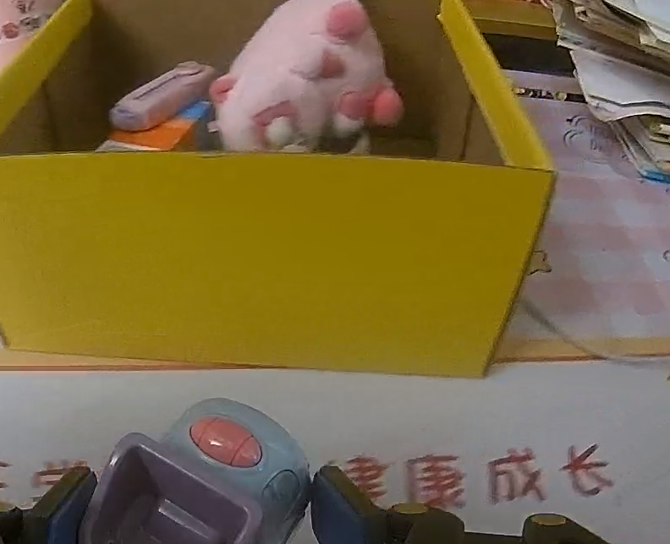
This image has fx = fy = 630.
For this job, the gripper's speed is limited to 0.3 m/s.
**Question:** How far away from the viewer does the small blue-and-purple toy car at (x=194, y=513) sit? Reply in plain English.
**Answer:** Looking through the camera, the small blue-and-purple toy car at (x=194, y=513) is about 0.116 meters away.

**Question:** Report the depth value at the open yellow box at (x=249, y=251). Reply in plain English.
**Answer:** The open yellow box at (x=249, y=251) lies at roughly 0.246 meters from the camera.

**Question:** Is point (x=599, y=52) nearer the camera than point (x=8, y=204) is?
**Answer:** No.

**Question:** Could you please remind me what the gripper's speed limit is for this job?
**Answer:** 0.3 m/s

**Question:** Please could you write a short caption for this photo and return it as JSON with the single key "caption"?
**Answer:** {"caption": "A gripper with a small toy in front of an open yellow box"}

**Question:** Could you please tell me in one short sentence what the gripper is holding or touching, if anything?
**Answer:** The gripper is holding a light blue and purple toy with a pink oval on top.

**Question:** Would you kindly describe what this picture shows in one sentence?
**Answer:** A gripper at the bottom of the view holds a small plastic toy in front of an open yellow box with a pink plush toy and other items inside, with a stack of papers off to the right.

